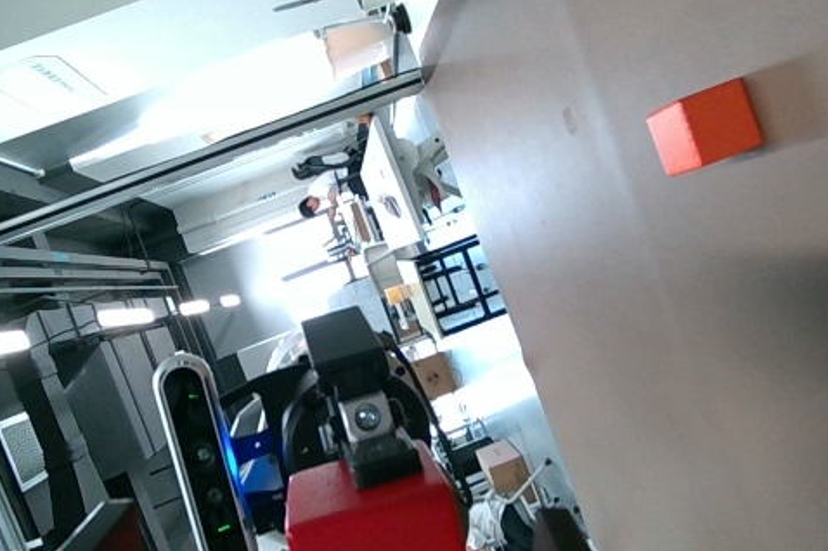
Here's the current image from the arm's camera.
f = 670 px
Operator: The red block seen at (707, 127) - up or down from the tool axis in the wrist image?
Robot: up
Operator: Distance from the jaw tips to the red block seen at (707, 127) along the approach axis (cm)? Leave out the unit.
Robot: 30.7
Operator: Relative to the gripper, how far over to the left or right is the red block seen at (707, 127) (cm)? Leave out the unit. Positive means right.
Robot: 23.3
